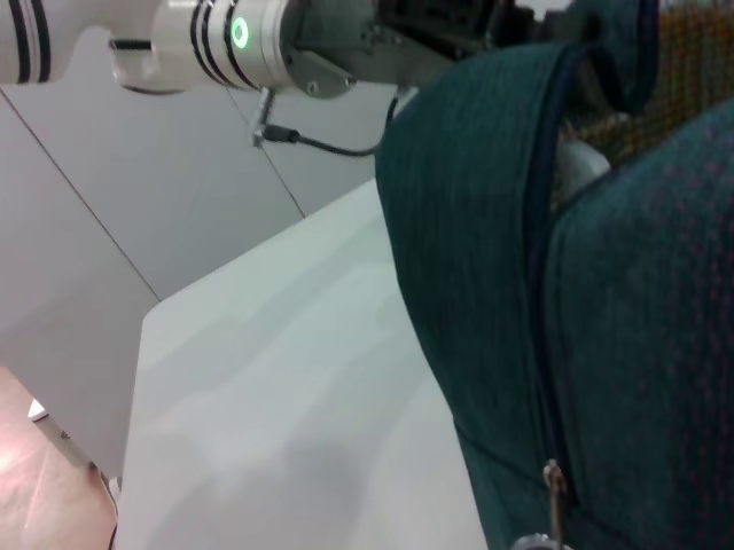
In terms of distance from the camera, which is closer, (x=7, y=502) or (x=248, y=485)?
(x=248, y=485)

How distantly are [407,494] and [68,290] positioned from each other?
131.7cm

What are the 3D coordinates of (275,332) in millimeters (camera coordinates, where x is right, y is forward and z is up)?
(-71, 495, -40)

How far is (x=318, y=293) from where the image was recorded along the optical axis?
0.520 m

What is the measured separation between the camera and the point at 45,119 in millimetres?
1348

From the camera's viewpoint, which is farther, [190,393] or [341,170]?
[341,170]

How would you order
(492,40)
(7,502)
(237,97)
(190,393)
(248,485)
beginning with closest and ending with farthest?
(492,40) < (248,485) < (190,393) < (237,97) < (7,502)

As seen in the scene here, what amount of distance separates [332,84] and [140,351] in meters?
0.339

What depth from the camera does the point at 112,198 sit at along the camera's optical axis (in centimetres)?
140.0

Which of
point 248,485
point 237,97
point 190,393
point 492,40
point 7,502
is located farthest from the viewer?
point 7,502

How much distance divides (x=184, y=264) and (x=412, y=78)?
1240 mm

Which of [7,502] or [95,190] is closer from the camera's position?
[95,190]

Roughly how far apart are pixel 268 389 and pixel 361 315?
0.256ft

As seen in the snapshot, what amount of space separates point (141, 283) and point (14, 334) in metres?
0.283

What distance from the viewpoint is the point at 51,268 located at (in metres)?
1.426

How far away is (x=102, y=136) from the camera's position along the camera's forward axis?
1368 mm

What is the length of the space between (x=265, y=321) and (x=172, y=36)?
216 mm

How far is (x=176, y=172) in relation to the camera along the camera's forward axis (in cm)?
140.1

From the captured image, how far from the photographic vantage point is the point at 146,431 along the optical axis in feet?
1.491

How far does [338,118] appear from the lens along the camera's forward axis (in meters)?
1.413

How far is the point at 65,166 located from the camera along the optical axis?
4.496 ft

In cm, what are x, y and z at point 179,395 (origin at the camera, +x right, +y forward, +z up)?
(-13.3, 47.6, -8.1)

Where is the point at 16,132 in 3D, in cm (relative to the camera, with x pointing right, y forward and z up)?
(-68.5, 134.3, 27.9)
